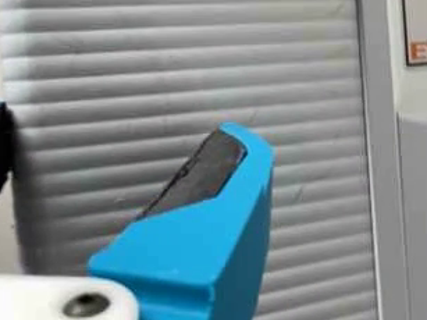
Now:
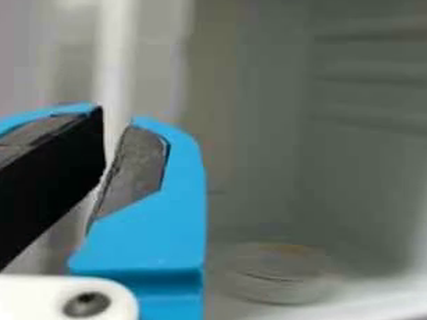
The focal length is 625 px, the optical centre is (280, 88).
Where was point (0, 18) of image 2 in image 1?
out of view
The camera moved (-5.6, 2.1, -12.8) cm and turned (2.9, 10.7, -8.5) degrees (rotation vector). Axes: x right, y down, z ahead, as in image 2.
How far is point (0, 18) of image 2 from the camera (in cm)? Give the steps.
Match in image 1: out of view, so can't triangulate
Depth by eye: about 29.0 cm
